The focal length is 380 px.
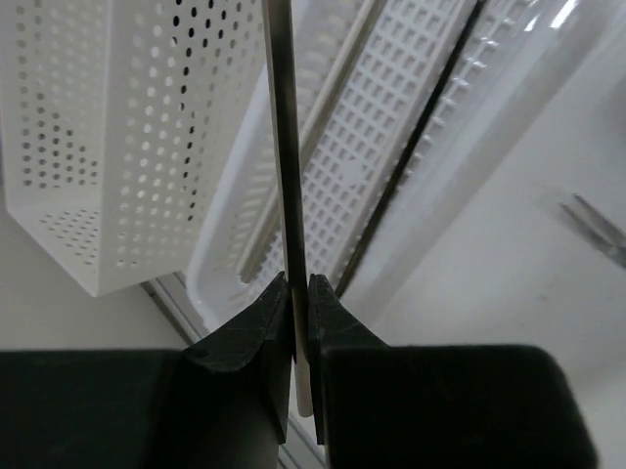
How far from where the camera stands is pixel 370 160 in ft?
0.681

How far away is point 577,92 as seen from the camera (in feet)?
0.503

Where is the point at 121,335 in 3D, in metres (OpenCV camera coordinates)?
(-0.217, 0.107, 0.425)

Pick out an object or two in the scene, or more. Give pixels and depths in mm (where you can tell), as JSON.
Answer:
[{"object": "ribbed tray", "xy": [391, 147], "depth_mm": 199}, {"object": "chopstick", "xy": [284, 147]}]

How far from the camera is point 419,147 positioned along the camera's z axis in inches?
7.54

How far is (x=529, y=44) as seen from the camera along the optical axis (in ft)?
0.513

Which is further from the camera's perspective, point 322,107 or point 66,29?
point 66,29

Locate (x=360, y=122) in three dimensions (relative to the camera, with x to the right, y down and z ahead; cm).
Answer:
(2.4, -6.3, 20.6)

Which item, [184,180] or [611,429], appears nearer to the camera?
[611,429]

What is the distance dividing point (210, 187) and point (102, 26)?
0.447 feet

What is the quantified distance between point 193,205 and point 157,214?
0.083 ft

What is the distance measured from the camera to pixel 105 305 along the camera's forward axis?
1.453 ft

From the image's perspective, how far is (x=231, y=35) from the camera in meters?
0.202

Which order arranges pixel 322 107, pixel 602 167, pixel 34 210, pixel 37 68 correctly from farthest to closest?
pixel 34 210
pixel 37 68
pixel 322 107
pixel 602 167

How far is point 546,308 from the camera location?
6.94 inches

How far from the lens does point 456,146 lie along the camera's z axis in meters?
0.181

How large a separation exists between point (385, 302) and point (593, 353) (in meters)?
0.101

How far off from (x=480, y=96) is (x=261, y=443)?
16.6 cm
